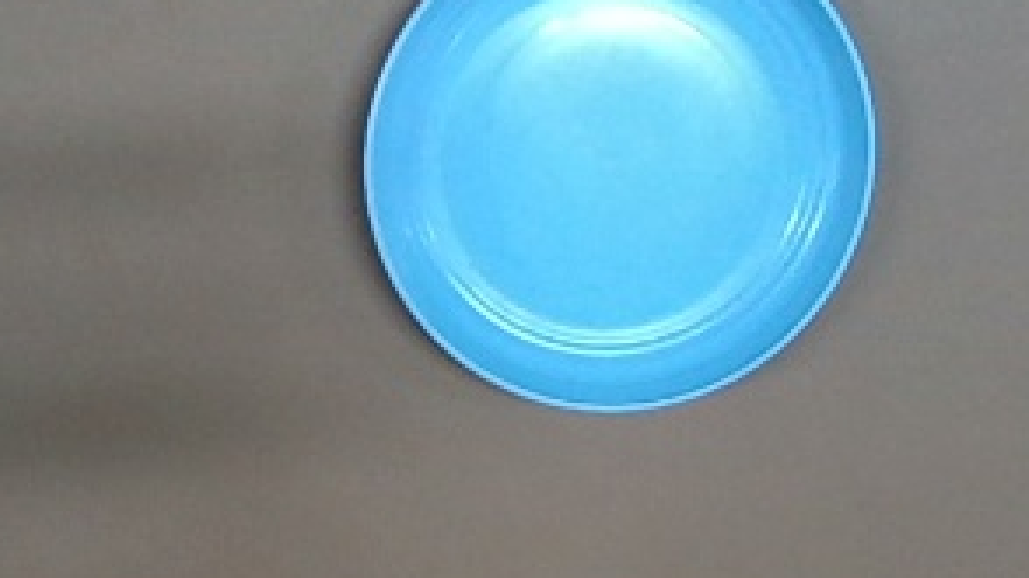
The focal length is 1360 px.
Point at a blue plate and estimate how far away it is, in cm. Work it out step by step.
Location: (624, 117)
Edge pixels: (365, 155), (873, 155)
Apparent size = 873 − 365 = 508 px
Physical size ≈ 19.6 cm
Depth = focal length × physical size / apparent size = 1360 × 19.6 / 508 = 52.5 cm
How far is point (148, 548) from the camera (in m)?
0.59
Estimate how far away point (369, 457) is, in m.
0.58
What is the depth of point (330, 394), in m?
0.57
